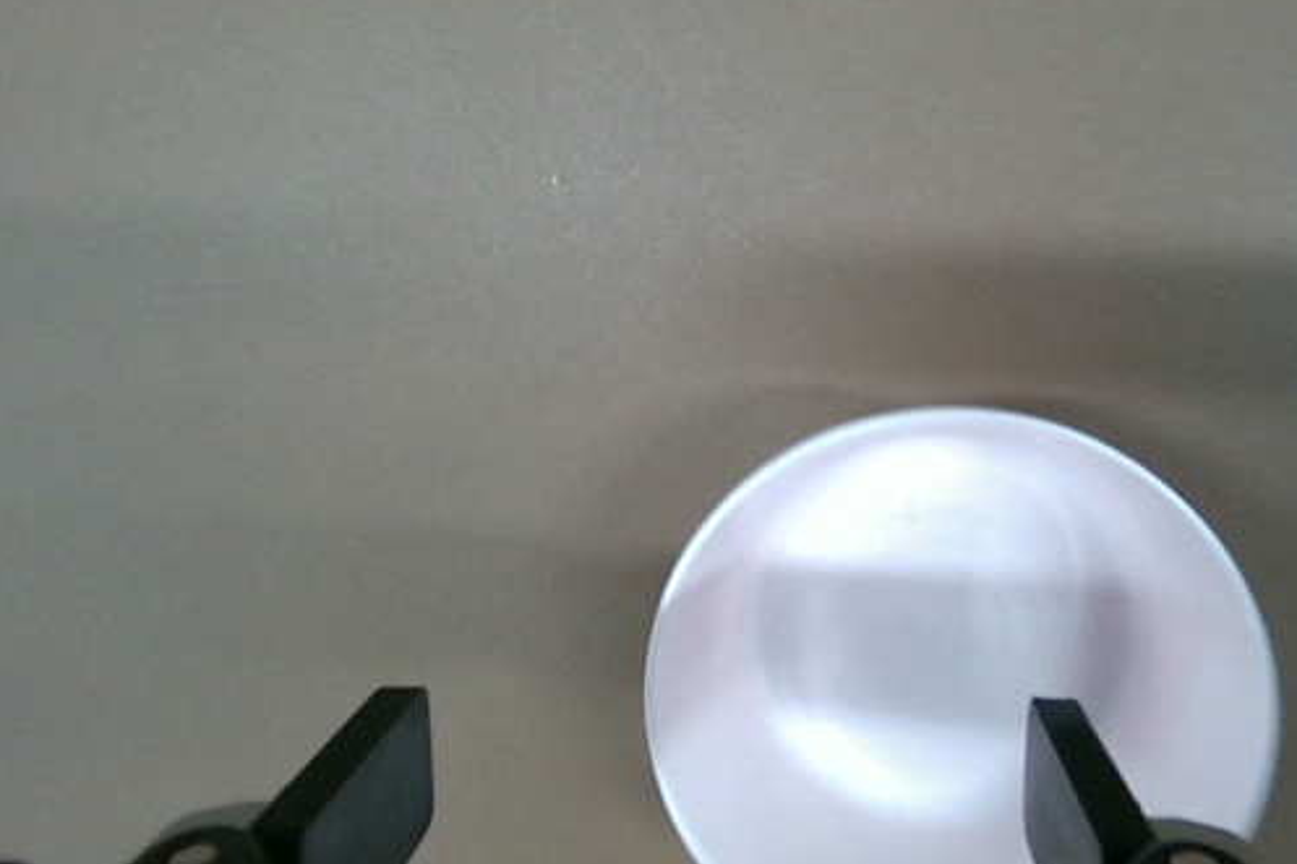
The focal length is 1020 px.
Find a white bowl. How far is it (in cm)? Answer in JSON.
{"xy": [927, 570], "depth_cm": 22.6}
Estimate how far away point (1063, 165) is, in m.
0.218
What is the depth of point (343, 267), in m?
0.235
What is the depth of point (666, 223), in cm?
22.7
